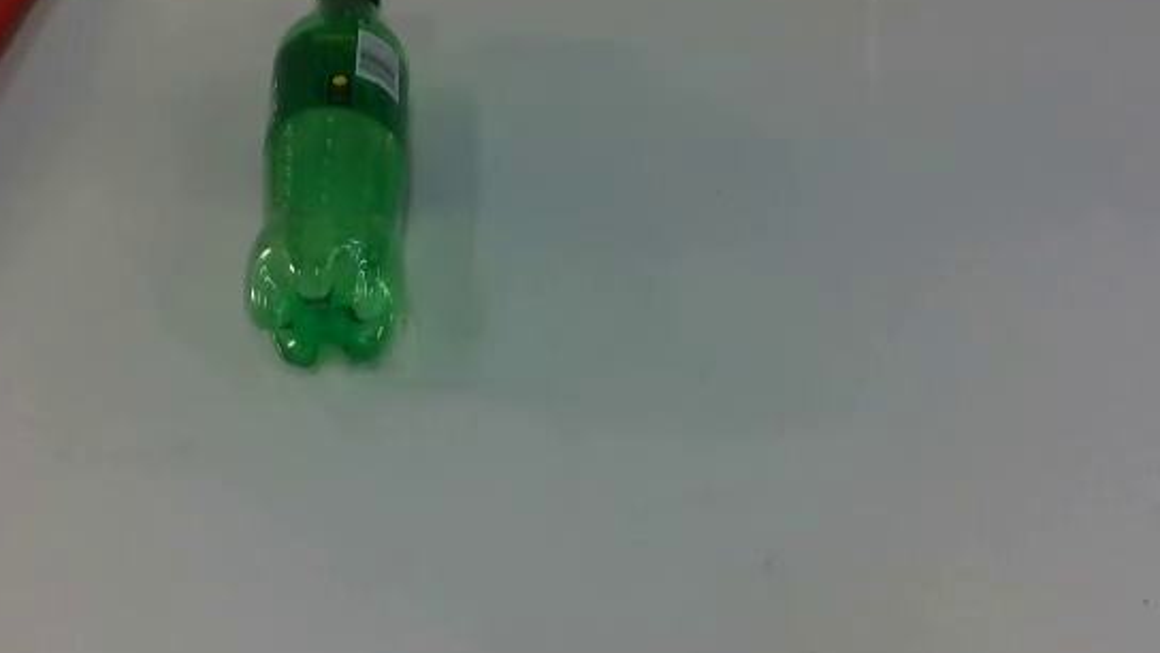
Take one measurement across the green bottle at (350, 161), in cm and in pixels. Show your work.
Physical size ≈ 5.9 cm
Opposite edges: (265, 157), (407, 164)
Size in pixels = sqrt((407 - 265)^2 + (164 - 157)^2) = 142 px
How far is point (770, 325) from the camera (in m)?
0.529
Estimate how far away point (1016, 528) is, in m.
0.461
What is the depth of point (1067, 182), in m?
0.580
